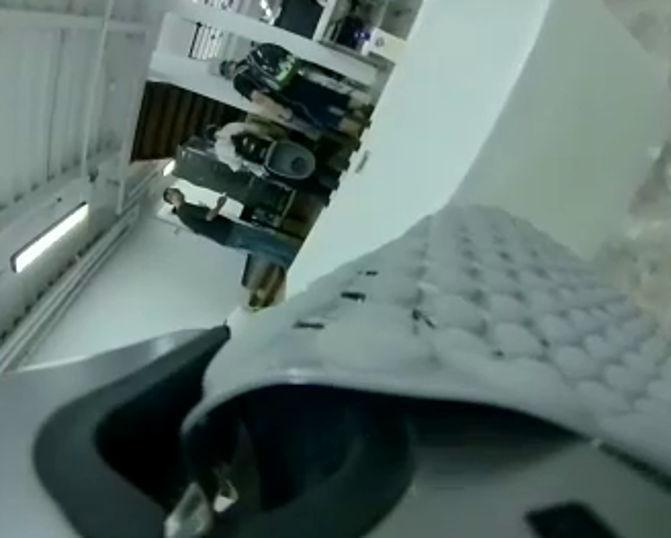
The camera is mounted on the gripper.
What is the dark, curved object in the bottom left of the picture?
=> It appears to be part of the gripper that the camera is mounted on.
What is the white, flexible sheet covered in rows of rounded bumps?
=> It looks like a bumpy white mat, such as a bath mat.
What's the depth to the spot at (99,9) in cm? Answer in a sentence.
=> Its depth is about 151 cm.
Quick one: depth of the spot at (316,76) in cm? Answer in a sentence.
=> I'd estimate 241 cm.
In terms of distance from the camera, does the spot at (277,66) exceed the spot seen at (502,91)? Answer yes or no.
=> Yes.
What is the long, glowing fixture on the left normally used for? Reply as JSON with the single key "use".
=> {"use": "lighting the room"}
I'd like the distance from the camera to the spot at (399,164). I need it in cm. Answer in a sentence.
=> The spot at (399,164) sits about 87 cm away.
